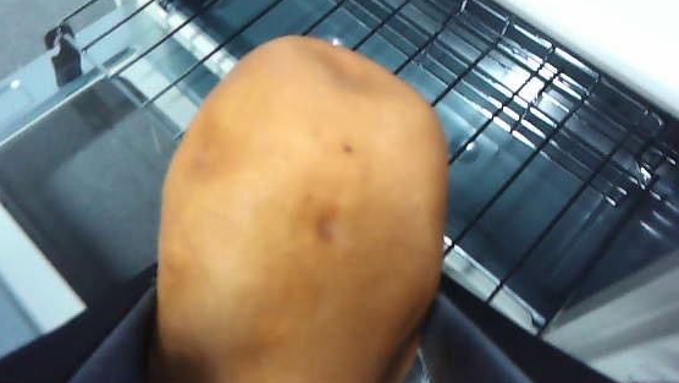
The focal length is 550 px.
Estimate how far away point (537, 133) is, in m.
0.319
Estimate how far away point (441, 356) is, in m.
0.114
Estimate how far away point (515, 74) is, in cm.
33.0
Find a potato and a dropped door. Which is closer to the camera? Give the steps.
Potato: pixel (301, 246), depth ≈ 8.9 cm
Dropped door: pixel (45, 185), depth ≈ 31.8 cm
Depths: 8.9 < 31.8
Closer: potato
